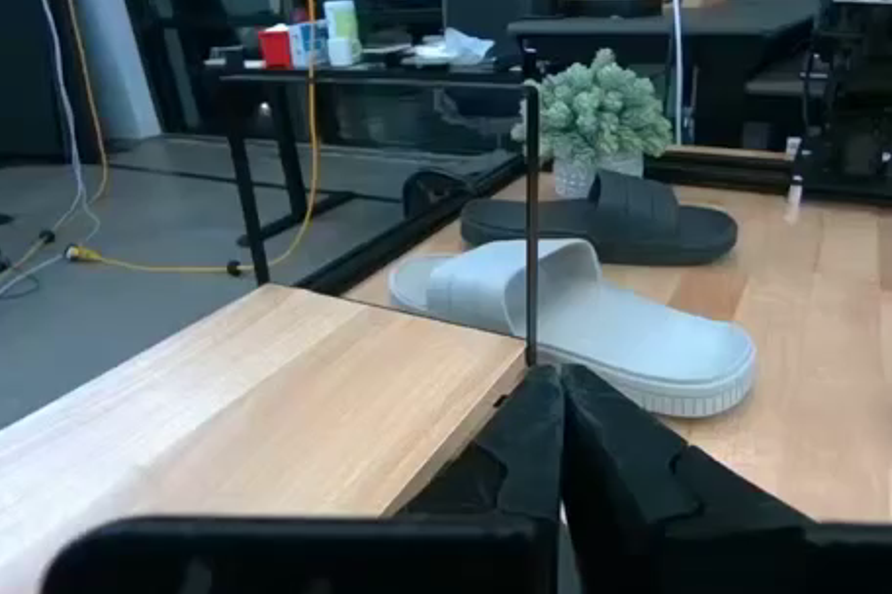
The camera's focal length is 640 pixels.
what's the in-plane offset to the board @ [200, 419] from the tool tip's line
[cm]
15.2 cm left and 10.5 cm down.
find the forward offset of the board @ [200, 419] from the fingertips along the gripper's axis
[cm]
Estimated 16.3 cm.
